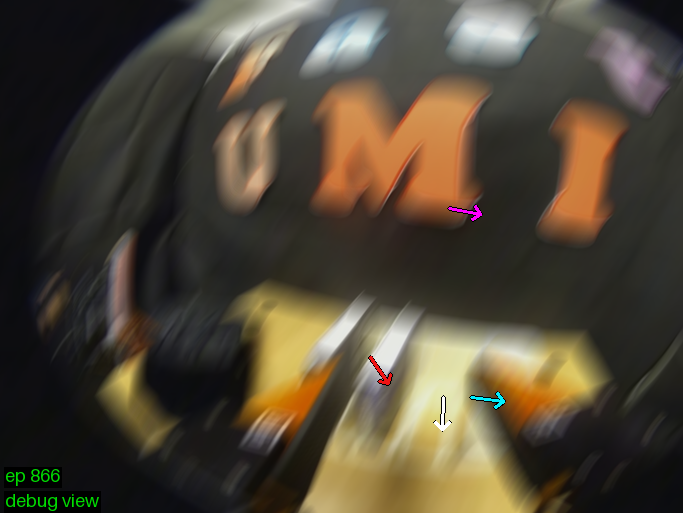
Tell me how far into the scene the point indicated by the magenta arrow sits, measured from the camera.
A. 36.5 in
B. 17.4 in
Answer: B.
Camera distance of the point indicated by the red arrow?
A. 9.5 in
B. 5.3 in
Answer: A.
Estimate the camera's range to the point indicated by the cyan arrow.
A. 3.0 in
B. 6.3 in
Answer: A.
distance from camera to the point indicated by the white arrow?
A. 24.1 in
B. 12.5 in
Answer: B.
